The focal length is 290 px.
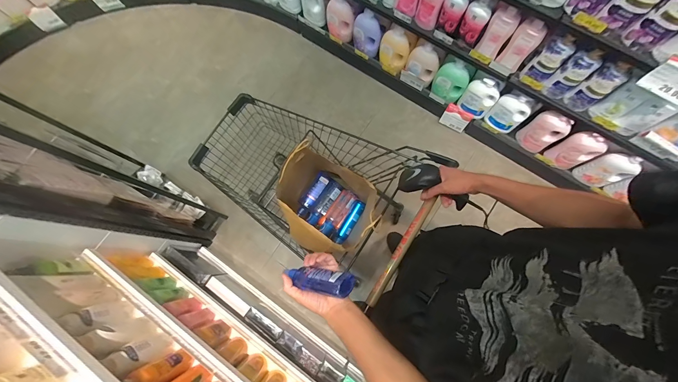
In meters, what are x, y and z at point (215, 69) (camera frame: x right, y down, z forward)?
(-0.915, -0.901, 2.168)

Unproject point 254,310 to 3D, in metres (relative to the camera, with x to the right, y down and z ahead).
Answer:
(-0.391, 0.551, 1.349)

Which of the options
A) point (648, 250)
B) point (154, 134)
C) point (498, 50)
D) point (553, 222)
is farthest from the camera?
point (154, 134)

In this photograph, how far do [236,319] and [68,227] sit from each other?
0.66m

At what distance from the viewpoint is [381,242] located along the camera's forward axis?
1779 millimetres

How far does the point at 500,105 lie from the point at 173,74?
7.283 feet

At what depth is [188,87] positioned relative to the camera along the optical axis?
2.16m

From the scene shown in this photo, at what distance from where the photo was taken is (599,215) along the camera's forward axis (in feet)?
1.67

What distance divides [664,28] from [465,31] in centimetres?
65.1

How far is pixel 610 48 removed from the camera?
1081mm

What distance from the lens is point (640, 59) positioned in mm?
1008

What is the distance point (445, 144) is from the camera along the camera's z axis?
1956 mm

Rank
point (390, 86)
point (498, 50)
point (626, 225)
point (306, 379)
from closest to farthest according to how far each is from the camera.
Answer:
point (626, 225) < point (306, 379) < point (498, 50) < point (390, 86)

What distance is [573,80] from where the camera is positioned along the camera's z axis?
1.24 metres

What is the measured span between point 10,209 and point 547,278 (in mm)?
1105

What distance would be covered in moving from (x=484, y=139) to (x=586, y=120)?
1.735 feet

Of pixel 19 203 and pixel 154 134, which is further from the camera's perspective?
pixel 154 134

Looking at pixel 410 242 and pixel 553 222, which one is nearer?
pixel 553 222

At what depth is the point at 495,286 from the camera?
40.6 centimetres

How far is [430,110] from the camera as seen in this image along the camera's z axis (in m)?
1.91

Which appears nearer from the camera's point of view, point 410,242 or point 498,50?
point 410,242

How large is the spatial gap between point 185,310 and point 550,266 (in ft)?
3.65

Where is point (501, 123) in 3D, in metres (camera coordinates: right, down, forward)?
(0.930, -0.387, 1.676)
